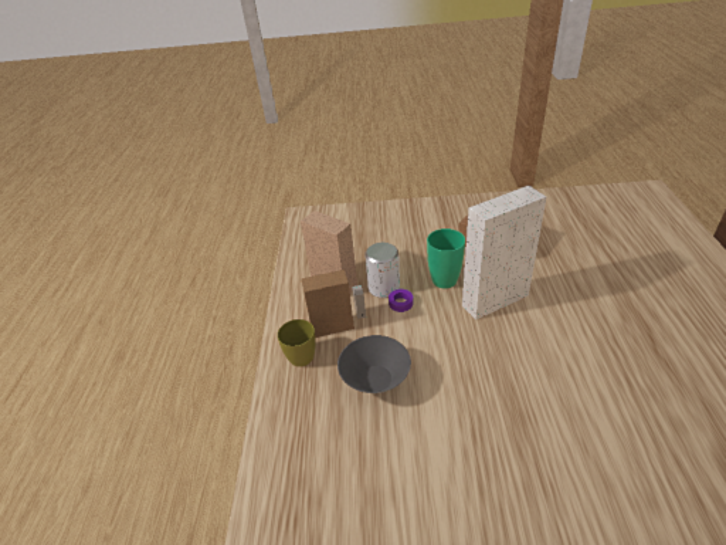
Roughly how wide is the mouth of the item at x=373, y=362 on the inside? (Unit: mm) 134
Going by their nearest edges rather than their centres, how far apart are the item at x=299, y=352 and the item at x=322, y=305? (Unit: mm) 18
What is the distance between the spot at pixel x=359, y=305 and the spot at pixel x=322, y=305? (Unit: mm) 97
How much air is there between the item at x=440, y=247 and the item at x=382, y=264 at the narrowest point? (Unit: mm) 65
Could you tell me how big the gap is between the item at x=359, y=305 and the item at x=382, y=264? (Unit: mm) 44
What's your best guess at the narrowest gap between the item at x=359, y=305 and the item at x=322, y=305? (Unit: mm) 14
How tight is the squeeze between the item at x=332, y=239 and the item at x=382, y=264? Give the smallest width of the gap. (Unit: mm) 27
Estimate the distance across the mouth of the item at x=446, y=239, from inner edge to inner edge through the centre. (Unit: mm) 78
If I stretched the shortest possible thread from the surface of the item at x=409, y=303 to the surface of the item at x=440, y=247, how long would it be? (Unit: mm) 65
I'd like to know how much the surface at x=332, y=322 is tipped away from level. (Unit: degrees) 90
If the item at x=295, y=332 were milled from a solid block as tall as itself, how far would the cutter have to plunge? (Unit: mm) 70
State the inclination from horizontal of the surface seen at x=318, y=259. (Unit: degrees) 90
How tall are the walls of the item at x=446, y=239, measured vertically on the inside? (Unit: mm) 117
